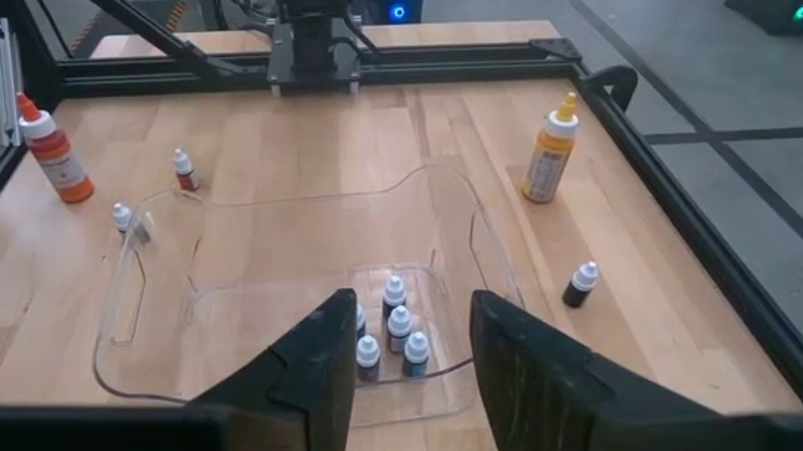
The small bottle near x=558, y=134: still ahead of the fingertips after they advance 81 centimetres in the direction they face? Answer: no
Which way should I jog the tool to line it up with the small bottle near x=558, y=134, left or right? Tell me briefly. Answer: For the small bottle near x=558, y=134, it's right.
